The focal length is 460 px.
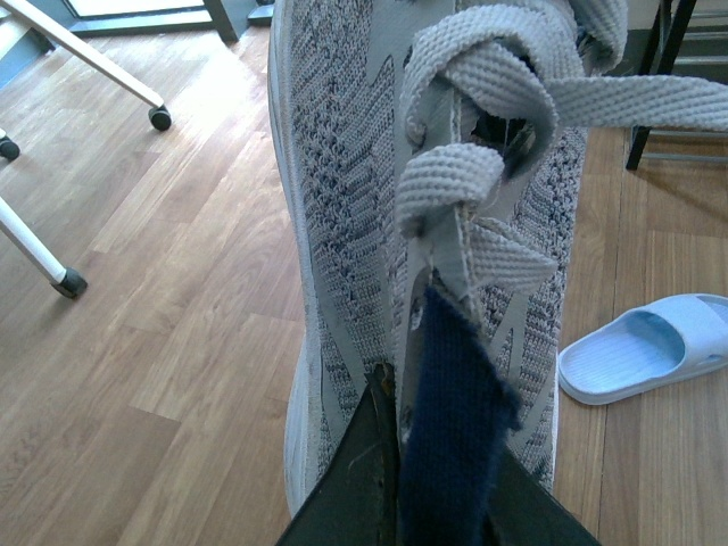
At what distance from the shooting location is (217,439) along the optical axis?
671 mm

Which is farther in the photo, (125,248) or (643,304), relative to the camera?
(125,248)

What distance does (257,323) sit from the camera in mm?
787

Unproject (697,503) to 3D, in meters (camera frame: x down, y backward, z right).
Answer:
(0.254, -0.511, 0.379)

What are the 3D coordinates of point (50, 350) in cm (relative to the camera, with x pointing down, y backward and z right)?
(13.3, -83.6, -58.2)

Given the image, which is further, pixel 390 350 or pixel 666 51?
pixel 666 51

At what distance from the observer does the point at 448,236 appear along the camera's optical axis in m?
0.063

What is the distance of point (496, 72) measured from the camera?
0.208ft

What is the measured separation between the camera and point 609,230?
0.736m

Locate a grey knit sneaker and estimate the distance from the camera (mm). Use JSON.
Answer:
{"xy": [342, 193], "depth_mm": 106}

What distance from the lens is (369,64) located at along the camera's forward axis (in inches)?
4.06

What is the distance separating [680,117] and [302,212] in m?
0.078

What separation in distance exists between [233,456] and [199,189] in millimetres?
630

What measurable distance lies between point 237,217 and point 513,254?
3.098ft

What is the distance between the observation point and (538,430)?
0.348 ft

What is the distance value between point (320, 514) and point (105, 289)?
98.5 centimetres

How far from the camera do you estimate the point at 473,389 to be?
60 mm

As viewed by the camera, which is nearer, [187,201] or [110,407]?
[110,407]
